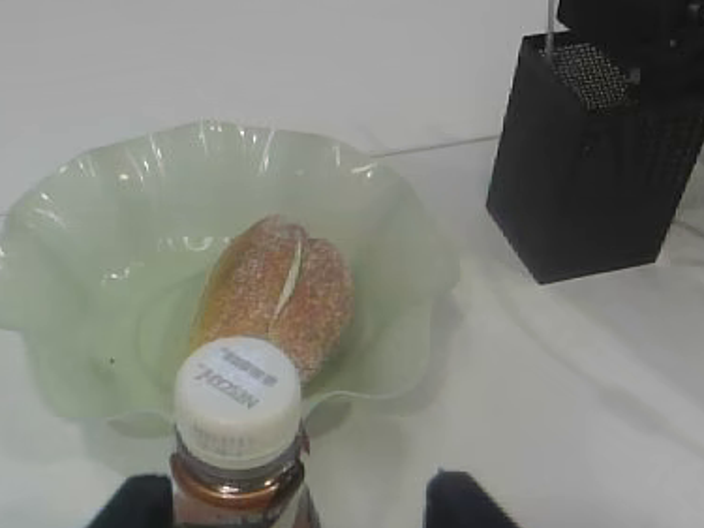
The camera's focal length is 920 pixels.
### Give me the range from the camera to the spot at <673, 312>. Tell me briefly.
Roughly 497 millimeters from the viewpoint.

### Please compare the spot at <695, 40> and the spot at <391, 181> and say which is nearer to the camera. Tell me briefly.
Closer: the spot at <695, 40>

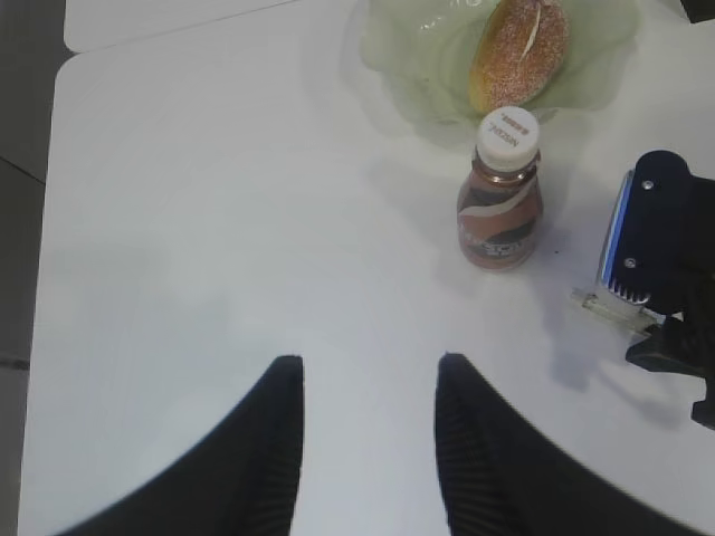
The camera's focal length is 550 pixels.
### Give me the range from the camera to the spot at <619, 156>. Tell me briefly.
Roughly 444 millimeters from the viewpoint.

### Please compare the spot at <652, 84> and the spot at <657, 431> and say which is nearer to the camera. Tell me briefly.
Closer: the spot at <657, 431>

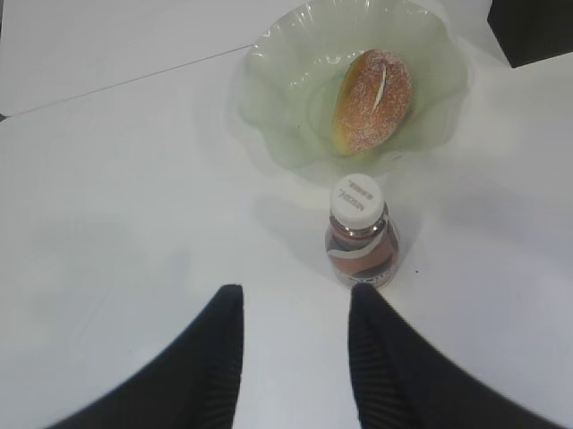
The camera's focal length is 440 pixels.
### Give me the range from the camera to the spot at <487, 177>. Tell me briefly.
Roughly 419 millimeters from the viewpoint.

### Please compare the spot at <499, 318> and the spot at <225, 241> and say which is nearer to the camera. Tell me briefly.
Closer: the spot at <499, 318>

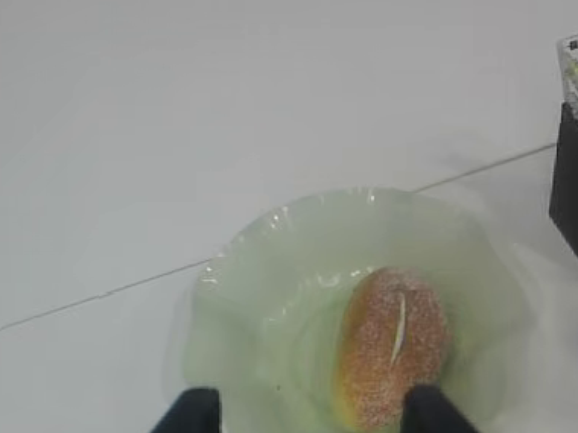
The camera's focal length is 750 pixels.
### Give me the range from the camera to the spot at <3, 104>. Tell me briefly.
Roughly 795 millimeters from the viewpoint.

